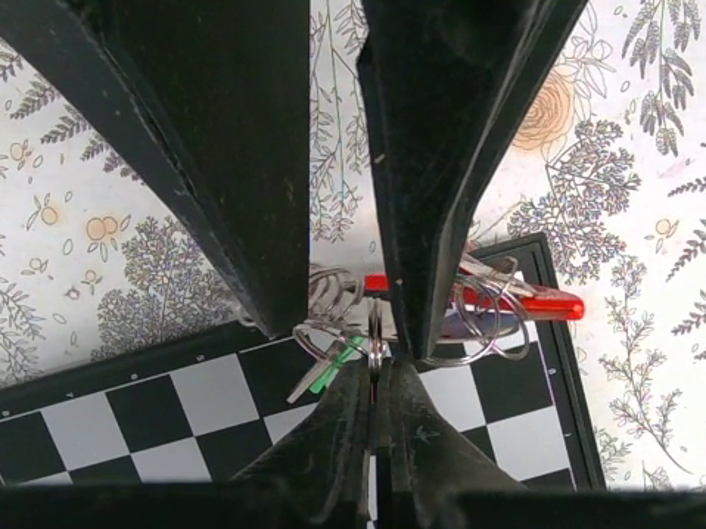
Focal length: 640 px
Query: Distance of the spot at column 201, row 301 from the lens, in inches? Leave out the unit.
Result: 13.1
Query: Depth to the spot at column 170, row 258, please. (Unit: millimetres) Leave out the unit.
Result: 329
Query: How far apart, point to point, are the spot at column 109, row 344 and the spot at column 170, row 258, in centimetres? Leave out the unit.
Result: 5.8
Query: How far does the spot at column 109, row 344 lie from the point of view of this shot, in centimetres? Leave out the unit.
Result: 33.9
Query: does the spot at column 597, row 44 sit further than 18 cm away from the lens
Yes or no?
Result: yes
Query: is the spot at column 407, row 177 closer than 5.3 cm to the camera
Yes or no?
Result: no
